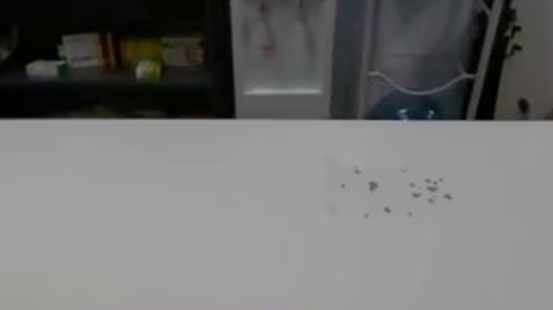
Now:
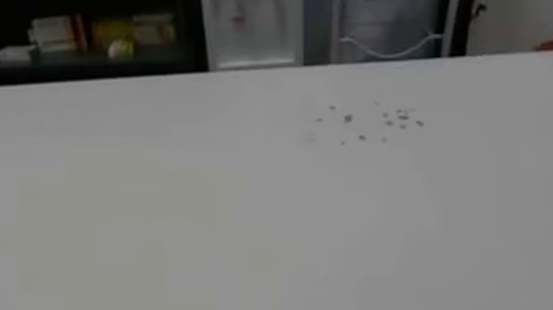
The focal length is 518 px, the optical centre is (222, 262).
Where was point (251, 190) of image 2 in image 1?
[265, 264]
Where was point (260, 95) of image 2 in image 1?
[283, 151]
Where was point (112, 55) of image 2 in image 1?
[139, 75]
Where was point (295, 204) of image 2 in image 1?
[310, 285]
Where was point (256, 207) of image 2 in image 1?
[269, 285]
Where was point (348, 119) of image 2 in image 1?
[373, 186]
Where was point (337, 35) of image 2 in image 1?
[366, 68]
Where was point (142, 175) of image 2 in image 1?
[153, 235]
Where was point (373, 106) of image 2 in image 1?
[399, 173]
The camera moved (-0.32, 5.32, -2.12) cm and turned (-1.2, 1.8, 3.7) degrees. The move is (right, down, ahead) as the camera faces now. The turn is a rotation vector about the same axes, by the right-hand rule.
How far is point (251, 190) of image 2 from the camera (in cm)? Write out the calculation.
In image 1: (265, 264)
Lens distortion: small
Corrected for the turn = (265, 264) rotated by (1.2, -1.8, -3.7) degrees = (248, 251)
Shift in y = 251 - 190 = 61 px
Pixels from centre = 251 - 262 = -11 px
Depth = (focal length · move down - pixels from centre · move ahead) / shift = (518 · 5.32 - (-11) · (-2.12)) / 61 = (2755.76 - 23.32) / 61 = 2732.44 / 61 = 44.8 cm
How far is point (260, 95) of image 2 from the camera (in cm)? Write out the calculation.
In image 1: (283, 151)
Lens distortion: small
Corrected for the turn = (283, 151) rotated by (1.2, -1.8, -3.7) degrees = (259, 137)
Shift in y = 137 - 95 = 42 px
Pixels from centre = 137 - 262 = -125 px
Depth = (focal length · move down - pixels from centre · move ahead) / shift = (518 · 5.32 - (-125) · (-2.12)) / 42 = (2755.76 - 265) / 42 = 2490.76 / 42 = 59.3 cm
